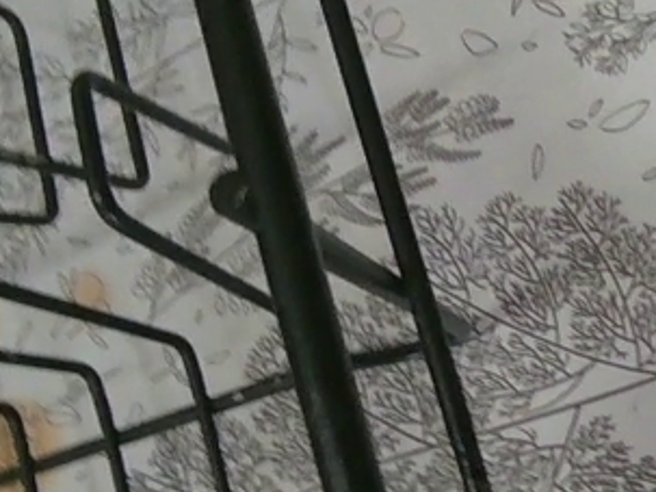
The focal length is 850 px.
Are the camera and pixel (x=553, y=178) separated by more than 20 inches? No
What's the depth to pixel (x=624, y=1)? No need to be exact. 7 inches
Which one is closer to the lens, pixel (x=85, y=319) or pixel (x=486, y=76), in this image? Pixel (x=486, y=76)
I want to know how far pixel (x=113, y=157) is from the camera. No need to be exact. 9 inches
From this vantage point, how far off is pixel (x=293, y=263)? No need to be exact. 3 inches
Where along the depth axis is pixel (x=163, y=107), counting from the camera? No need to be exact. 9 inches
